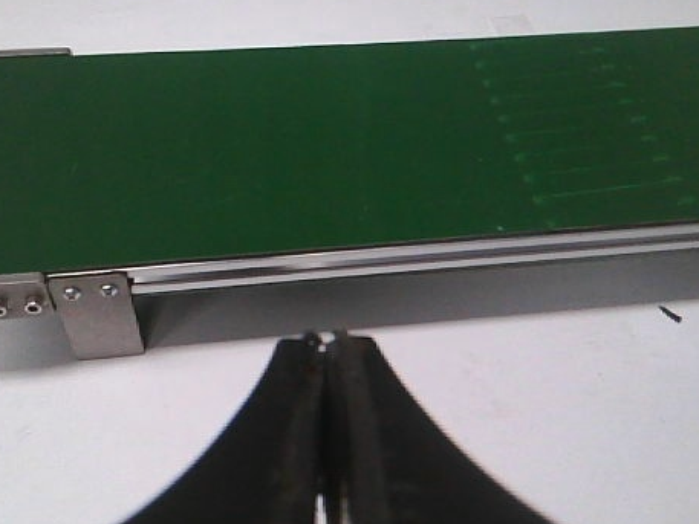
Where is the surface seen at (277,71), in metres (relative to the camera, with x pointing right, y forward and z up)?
(-0.040, 0.418, 0.108)

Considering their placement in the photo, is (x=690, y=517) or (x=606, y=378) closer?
(x=690, y=517)

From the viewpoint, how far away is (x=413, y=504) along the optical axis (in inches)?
2.69

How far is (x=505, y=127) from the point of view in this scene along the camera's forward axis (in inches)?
15.88

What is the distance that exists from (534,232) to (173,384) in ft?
0.625

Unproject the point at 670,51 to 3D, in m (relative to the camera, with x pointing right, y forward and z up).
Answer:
(0.192, 0.455, 0.127)

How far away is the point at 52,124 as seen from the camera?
0.380 m

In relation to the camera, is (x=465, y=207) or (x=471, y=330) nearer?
(x=465, y=207)

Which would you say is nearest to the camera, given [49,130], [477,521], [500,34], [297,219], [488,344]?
[477,521]

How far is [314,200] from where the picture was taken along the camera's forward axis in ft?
1.185

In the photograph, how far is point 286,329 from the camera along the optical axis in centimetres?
40.0

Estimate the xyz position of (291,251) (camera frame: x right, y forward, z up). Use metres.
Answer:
(-0.026, 0.342, 0.005)

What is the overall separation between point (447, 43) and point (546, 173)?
0.112 meters

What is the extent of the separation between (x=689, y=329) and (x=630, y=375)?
0.049 m

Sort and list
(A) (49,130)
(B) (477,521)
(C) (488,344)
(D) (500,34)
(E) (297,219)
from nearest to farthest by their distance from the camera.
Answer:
1. (B) (477,521)
2. (E) (297,219)
3. (A) (49,130)
4. (C) (488,344)
5. (D) (500,34)

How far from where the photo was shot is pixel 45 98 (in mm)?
391

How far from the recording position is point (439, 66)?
43.1 cm

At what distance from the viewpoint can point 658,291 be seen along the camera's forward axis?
434mm

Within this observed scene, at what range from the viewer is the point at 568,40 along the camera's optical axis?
45.4cm

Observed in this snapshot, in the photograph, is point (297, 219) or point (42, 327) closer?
point (297, 219)

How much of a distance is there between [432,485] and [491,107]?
362mm

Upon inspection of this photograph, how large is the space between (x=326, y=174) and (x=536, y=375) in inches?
5.86

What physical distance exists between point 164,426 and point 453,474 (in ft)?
1.017
